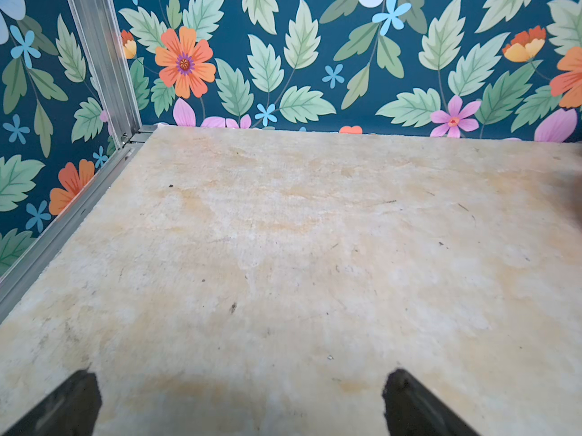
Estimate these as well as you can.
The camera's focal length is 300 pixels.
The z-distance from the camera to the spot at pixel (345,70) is 40cm.
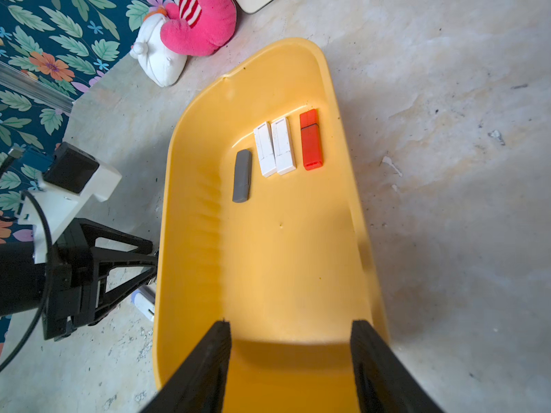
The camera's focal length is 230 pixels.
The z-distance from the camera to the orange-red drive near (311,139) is 21cm.
